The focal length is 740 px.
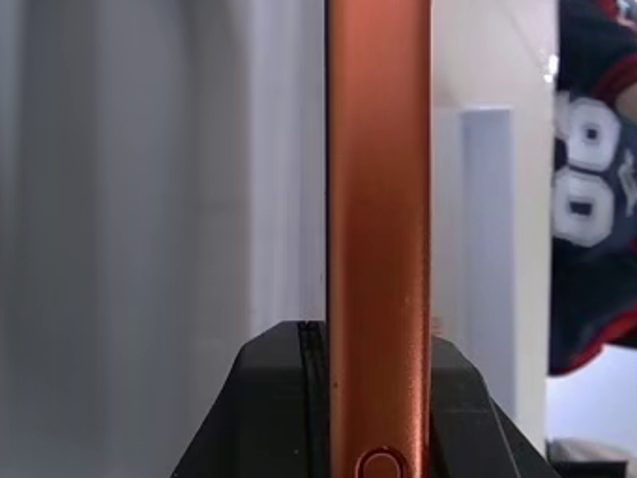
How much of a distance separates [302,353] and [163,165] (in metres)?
0.072

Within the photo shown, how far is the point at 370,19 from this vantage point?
6.4cm

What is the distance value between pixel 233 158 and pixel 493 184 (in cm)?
20.3

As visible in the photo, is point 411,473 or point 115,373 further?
point 115,373

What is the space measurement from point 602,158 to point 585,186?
4.1 centimetres

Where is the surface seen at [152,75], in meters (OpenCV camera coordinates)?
(-0.031, -0.031, 0.139)

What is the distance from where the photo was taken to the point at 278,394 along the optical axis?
7.3 cm

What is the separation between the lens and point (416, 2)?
0.065m

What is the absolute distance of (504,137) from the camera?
33.8cm

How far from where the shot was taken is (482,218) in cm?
34.3

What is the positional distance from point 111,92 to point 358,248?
8.0 centimetres

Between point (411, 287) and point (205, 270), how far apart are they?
9.5cm

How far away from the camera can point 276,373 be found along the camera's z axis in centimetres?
7.6

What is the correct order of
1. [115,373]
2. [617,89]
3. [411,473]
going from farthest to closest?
1. [617,89]
2. [115,373]
3. [411,473]

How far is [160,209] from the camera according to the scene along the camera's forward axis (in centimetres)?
14.0

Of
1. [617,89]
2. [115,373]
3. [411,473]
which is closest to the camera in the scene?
[411,473]

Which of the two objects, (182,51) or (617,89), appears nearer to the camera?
(182,51)

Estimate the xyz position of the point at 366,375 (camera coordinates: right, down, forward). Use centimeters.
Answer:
(0.4, 1.1, 6.2)

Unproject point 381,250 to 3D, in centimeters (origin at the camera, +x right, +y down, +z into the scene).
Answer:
(0.5, 0.1, 6.3)

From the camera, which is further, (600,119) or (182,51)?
(600,119)

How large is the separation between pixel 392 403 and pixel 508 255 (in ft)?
0.963

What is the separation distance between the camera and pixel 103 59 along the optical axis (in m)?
0.125

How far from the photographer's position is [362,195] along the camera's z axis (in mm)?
63
